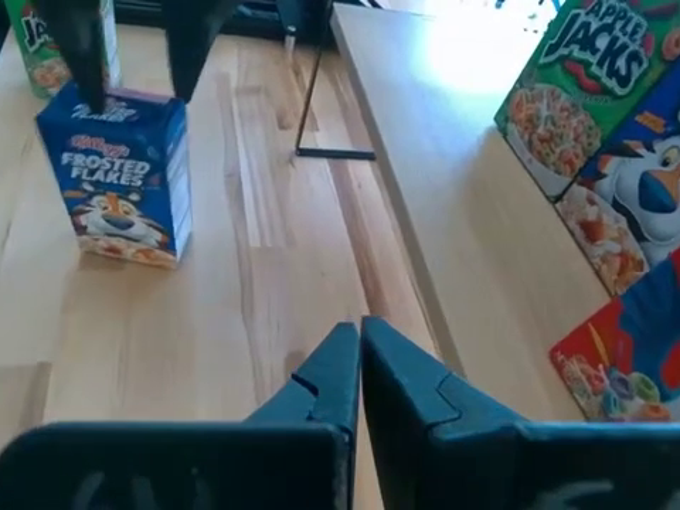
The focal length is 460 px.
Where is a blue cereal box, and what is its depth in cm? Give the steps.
Location: (118, 150)
Edge pixels: (57, 178), (187, 172)
Span in the image = √((187 - 57)² + (178 - 172)²) = 130 px
Real span ≈ 7.7 cm
Distance = focal length × real span / span in the image = 460 × 7.7 / 130 = 27.2 cm
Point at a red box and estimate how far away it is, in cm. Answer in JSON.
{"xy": [659, 361], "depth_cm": 14.8}
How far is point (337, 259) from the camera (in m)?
0.387
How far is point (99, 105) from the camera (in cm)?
25.2
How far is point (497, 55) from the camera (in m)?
0.349
